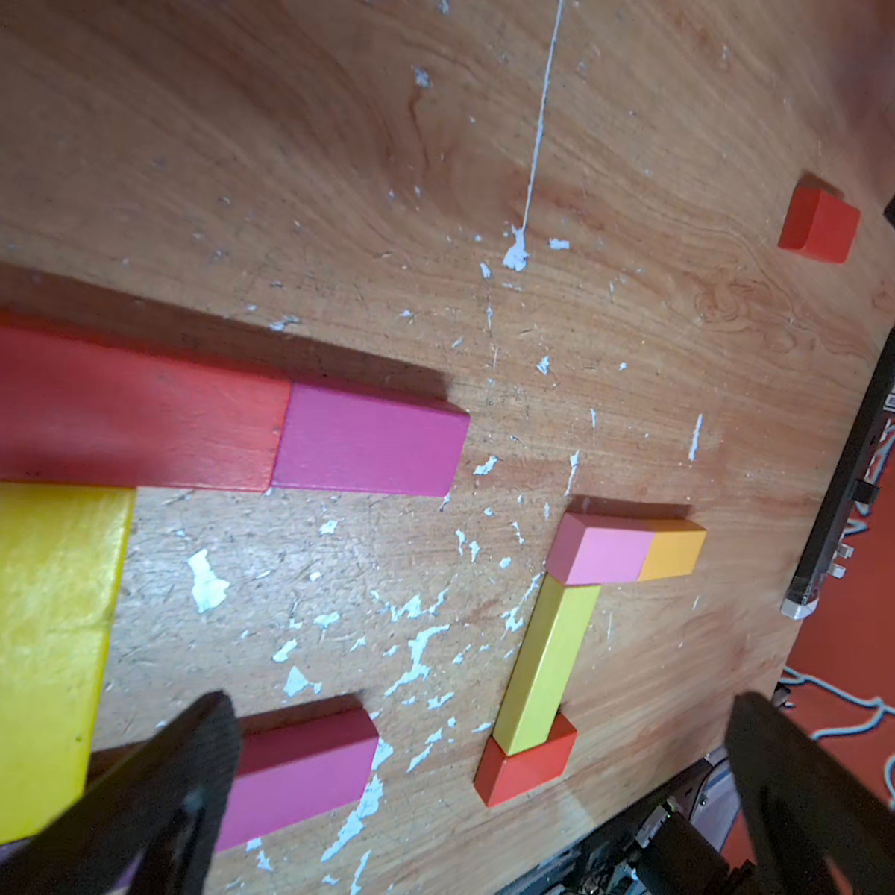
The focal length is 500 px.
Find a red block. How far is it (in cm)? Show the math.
Position in the image: (76, 405)
Opposite edges: (111, 486), (130, 343)
Span in pixels = √((130 − 111)² + (486 − 343)²) = 144 px
Real span ≈ 3.0 cm
Distance = focal length × real span / span in pixels = 500 × 3.0 / 144 = 10.4 cm
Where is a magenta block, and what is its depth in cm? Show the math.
Position in the image: (364, 439)
Opposite edges: (368, 491), (374, 390)
Span in pixels = √((374 − 368)² + (491 − 390)²) = 101 px
Real span ≈ 2.9 cm
Distance = focal length × real span / span in pixels = 500 × 2.9 / 101 = 14.4 cm
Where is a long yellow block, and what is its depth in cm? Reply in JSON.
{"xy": [41, 538], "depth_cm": 10.8}
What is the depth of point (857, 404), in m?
0.440
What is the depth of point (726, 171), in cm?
23.1
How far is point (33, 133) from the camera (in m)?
0.098
